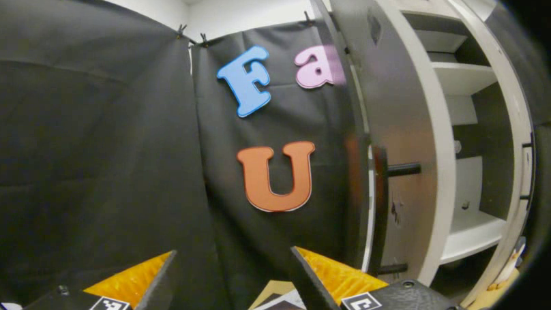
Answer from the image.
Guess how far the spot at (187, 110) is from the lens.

Roughly 83.8 cm.

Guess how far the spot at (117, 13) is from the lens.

Roughly 46.7 cm.

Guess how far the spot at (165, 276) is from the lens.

Roughly 9.9 cm.

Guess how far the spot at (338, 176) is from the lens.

Roughly 83.4 cm.

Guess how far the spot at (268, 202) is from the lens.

Roughly 89.3 cm.

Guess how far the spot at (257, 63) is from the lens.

Roughly 88.7 cm.

